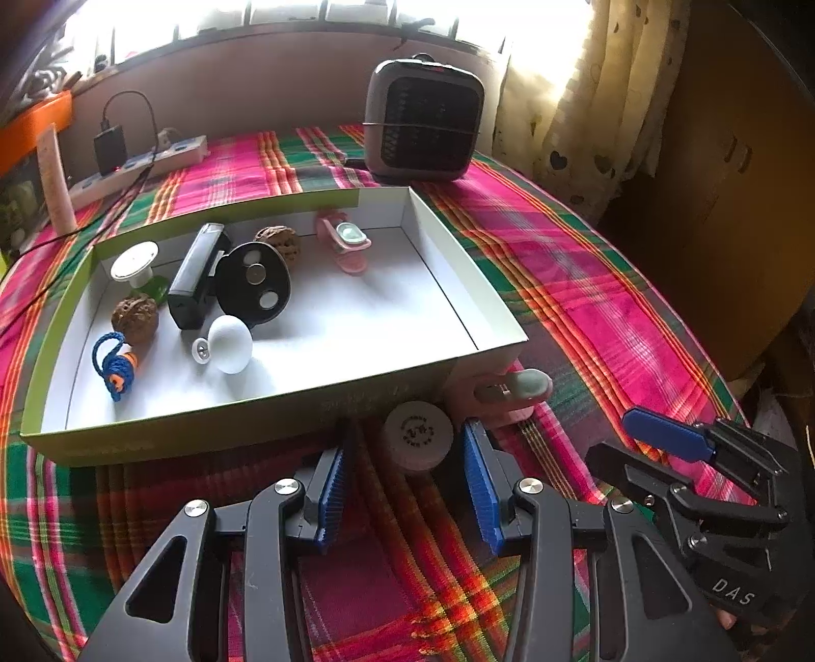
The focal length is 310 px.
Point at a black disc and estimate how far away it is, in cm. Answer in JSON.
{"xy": [252, 288], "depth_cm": 14.4}
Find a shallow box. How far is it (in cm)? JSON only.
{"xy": [254, 413], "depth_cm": 9.4}
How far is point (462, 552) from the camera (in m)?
0.103
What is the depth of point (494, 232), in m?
0.258
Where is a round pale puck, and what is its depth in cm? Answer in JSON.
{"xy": [418, 436], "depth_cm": 11.3}
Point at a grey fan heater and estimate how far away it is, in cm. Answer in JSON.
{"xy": [425, 133], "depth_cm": 25.4}
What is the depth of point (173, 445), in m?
0.093
